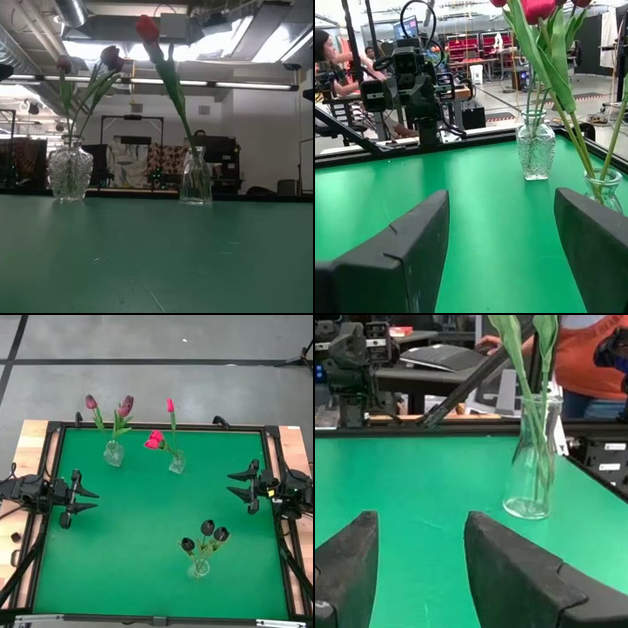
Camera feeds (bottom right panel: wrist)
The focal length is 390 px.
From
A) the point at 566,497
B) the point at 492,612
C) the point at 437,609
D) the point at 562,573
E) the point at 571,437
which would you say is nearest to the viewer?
the point at 562,573

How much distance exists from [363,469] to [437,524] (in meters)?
0.204

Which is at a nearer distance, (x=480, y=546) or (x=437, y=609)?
(x=480, y=546)

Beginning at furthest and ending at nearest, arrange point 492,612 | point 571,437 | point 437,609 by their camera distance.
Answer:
point 571,437
point 437,609
point 492,612

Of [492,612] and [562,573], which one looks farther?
[492,612]

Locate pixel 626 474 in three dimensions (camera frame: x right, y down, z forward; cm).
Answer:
(35.2, 0.6, 99.9)

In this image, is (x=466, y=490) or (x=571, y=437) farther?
(x=571, y=437)

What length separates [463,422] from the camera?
35.41 inches

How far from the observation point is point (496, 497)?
22.79 inches

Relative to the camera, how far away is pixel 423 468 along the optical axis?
65.6 centimetres

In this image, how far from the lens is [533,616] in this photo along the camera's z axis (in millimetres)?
80

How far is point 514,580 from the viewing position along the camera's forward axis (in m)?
0.086

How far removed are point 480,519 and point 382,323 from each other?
1.688ft

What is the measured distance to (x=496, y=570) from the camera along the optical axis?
9.4cm

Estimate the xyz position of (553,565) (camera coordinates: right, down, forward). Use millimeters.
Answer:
(15, 17, 77)

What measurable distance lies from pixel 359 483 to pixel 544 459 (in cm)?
27.2

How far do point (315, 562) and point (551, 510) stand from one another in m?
0.500

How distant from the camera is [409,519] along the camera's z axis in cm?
49.1

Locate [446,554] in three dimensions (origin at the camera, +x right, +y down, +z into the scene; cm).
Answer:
(-2.8, 9.1, 43.0)

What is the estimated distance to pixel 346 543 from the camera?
0.079 metres

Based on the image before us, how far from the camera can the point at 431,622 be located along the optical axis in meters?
0.332

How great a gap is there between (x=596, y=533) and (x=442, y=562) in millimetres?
199

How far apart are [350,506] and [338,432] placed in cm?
31.5
